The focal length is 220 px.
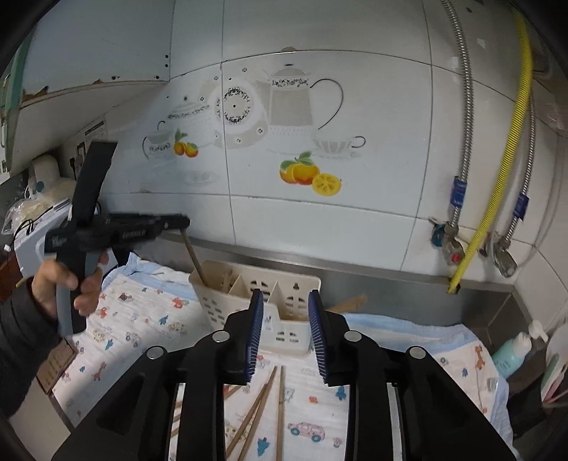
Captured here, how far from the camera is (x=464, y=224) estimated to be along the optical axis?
0.279 metres

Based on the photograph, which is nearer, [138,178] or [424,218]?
[424,218]

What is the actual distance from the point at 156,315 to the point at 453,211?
0.603 meters

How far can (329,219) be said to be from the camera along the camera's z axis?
36.2 centimetres

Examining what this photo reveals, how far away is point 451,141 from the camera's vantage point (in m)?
0.229

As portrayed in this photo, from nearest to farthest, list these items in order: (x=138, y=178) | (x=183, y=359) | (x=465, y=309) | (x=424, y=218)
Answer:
(x=183, y=359) → (x=424, y=218) → (x=465, y=309) → (x=138, y=178)

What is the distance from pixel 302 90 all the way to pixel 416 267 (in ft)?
1.177

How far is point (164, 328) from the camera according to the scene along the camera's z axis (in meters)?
0.384

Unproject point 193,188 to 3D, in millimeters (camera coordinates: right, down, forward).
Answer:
(-185, -109, 412)

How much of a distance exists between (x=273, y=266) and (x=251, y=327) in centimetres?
32.8

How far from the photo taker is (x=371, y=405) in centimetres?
4.5

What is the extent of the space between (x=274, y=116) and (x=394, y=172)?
201 millimetres

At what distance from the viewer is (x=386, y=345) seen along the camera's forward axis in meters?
0.348

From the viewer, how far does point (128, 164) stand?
17.10 inches

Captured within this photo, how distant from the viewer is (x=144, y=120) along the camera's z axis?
0.358 m

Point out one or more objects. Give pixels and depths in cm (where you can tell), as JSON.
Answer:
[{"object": "holder", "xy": [284, 301], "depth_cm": 35.5}, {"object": "tiled wall", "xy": [320, 220], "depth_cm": 36.9}, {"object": "teal bottle", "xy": [511, 355]}, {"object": "printed baby cloth", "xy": [142, 312], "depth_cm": 41.4}]

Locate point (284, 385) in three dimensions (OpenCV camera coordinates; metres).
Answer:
(0.001, 0.234, 0.296)

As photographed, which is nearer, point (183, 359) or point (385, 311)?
point (183, 359)
